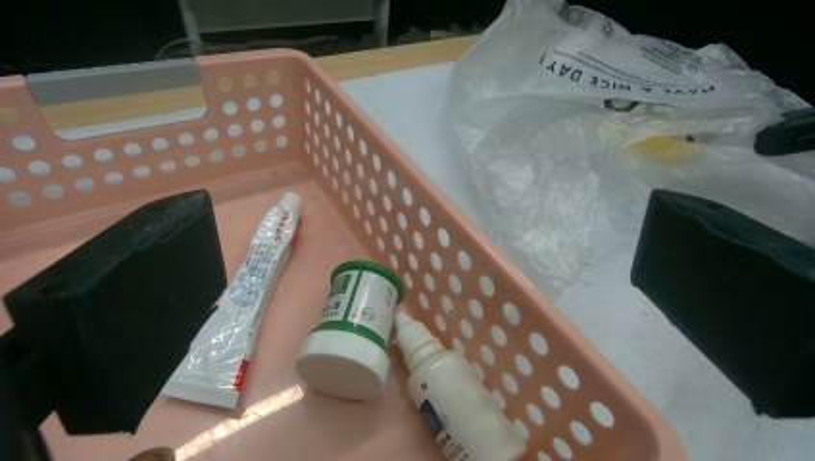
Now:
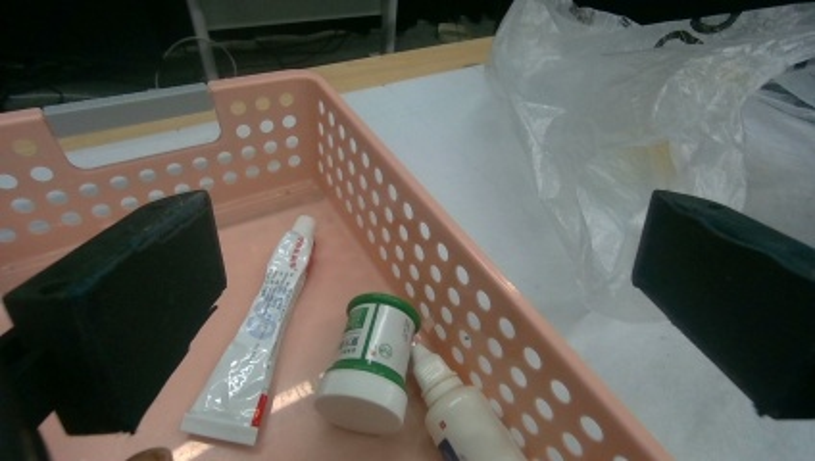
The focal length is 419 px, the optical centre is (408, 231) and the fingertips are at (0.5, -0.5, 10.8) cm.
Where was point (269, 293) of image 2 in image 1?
[253, 264]
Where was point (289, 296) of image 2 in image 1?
[273, 267]
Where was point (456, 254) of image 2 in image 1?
[438, 217]
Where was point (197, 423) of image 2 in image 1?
[177, 387]
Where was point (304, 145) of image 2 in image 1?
[291, 125]
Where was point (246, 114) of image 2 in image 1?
[233, 91]
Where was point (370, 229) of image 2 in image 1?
[355, 204]
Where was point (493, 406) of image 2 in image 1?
[474, 369]
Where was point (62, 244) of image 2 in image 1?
[44, 217]
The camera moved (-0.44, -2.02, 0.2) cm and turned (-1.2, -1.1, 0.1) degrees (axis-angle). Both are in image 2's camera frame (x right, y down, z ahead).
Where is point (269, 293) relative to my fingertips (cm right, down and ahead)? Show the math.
Match in image 1: (253, 264)
Lens distortion: small
With the camera's turn undone = (253, 264) rotated by (1.2, 1.1, -0.1) degrees = (262, 255)
Shift in y = 255 - 293 = -38 px
Pixels from centre = 255 - 231 = 24 px
Depth = (focal length * move down - pixels from centre * move ahead) / shift = (419 * (-2.02) - 24 * 0.2) / (-38) = (-846.38 - 4.8) / (-38) = -851.18 / (-38) = 22.4 cm
Right of the camera = (x - centre x) * depth / focal length = (269 - 408) * 22.4 / 419 = -7.4 cm
Down from the camera = (y - centre y) * depth / focal length = (293 - 231) * 22.4 / 419 = 3.3 cm
From the fingertips = (right, down, depth) - fingertips = (-7.4, 3.3, 22.4) - (0.5, -0.5, 10.8) = (-7.9, 3.8, 11.6) cm
Is that point where the fingertips would close? no
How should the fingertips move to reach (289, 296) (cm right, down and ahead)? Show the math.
Match in image 1: (273, 267)
Lens distortion: small
With the camera's turn undone = (273, 267) rotated by (1.2, 1.1, -0.1) degrees = (282, 258)
Shift in y = 258 - 296 = -38 px
Pixels from centre = 258 - 231 = 27 px
Depth = (focal length * move down - pixels from centre * move ahead) / shift = (419 * (-2.02) - 27 * 0.2) / (-38) = (-846.38 - 5.4) / (-38) = -851.78 / (-38) = 22.4 cm
Right of the camera = (x - centre x) * depth / focal length = (289 - 408) * 22.4 / 419 = -6.4 cm
Down from the camera = (y - centre y) * depth / focal length = (296 - 231) * 22.4 / 419 = 3.5 cm
From the fingertips = (right, down, depth) - fingertips = (-6.4, 3.5, 22.4) - (0.5, -0.5, 10.8) = (-6.9, 4.0, 11.6) cm
Is that point where the fingertips would close? no
